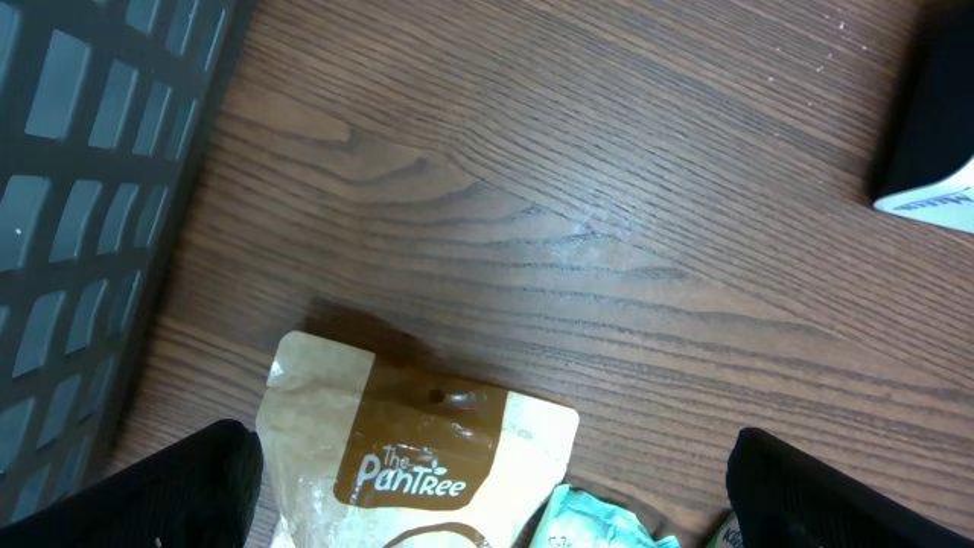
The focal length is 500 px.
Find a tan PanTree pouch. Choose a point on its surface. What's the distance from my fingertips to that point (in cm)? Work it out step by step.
Where the fingertips would meet: at (483, 449), depth: about 9.5 cm
Tan PanTree pouch: at (417, 455), depth: about 22.6 cm
Ahead = object depth - fingertip depth = 22.6 - 9.5 = 13.1 cm
Right of the fingertips: about -3.2 cm
Down from the fingertips: about 4.9 cm
Distance = sqrt(ahead^2 + right^2 + down^2) = sqrt(13.1^2 + (-3.2)^2 + 4.9^2) = 14.3 cm
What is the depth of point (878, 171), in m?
0.261
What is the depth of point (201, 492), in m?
0.081
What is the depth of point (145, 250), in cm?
19.4
